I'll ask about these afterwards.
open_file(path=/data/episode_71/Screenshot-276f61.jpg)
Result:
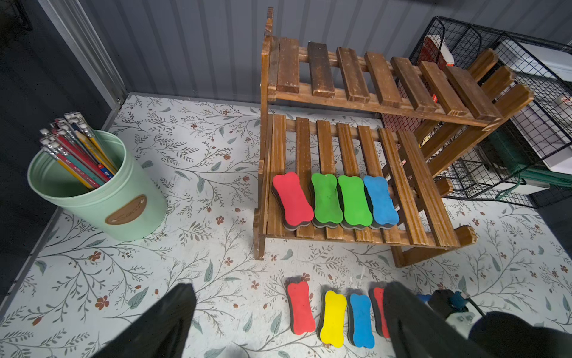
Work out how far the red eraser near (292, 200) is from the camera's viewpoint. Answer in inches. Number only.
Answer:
10.2
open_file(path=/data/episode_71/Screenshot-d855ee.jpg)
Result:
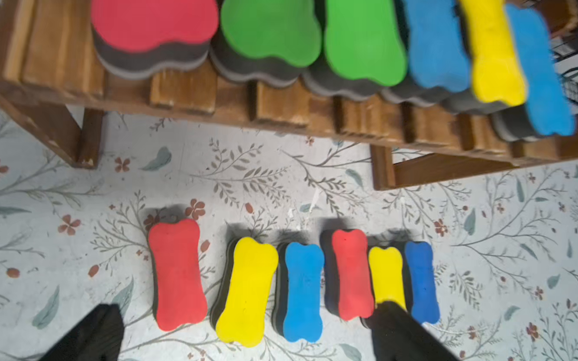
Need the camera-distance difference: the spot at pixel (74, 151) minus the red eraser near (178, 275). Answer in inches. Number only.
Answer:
-1.4
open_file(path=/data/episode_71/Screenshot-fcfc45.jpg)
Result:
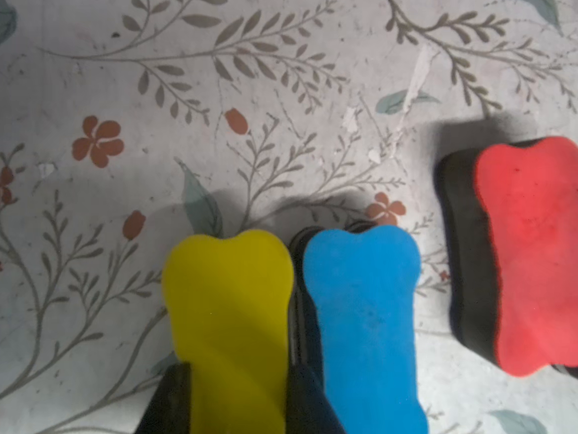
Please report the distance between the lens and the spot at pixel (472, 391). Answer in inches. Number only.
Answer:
5.7
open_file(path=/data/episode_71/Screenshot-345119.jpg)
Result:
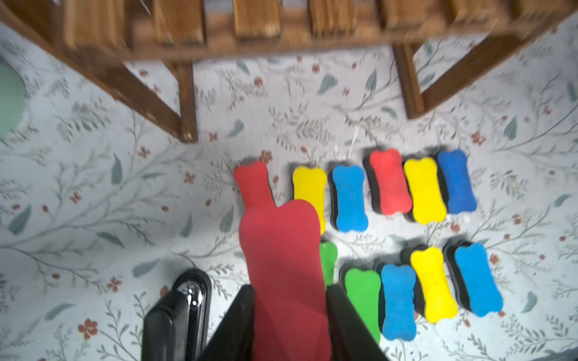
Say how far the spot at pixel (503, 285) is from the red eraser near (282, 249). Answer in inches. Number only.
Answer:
12.2
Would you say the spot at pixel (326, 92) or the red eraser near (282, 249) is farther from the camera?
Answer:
spot at pixel (326, 92)
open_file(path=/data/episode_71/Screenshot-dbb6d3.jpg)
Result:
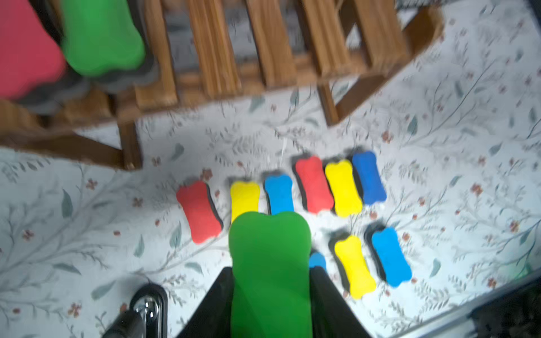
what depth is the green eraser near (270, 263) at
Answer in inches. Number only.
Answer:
3.4
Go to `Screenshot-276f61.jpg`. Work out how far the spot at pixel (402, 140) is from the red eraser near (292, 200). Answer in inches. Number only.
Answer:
10.1
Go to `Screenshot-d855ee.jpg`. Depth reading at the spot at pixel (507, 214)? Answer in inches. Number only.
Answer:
16.7
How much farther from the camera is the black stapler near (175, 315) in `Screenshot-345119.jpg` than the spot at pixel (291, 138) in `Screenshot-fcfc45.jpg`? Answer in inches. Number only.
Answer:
2.0
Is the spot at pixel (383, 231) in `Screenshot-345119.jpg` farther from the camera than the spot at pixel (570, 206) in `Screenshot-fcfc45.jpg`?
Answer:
Yes
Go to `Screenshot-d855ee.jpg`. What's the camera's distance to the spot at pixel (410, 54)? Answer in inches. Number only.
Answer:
5.0
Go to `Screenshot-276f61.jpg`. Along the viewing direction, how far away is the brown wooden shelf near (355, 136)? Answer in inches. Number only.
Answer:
14.7
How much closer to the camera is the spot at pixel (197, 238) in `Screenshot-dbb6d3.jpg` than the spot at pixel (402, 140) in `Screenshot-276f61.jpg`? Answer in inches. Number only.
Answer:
5.7
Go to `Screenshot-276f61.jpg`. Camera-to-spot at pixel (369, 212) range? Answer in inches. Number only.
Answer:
10.5
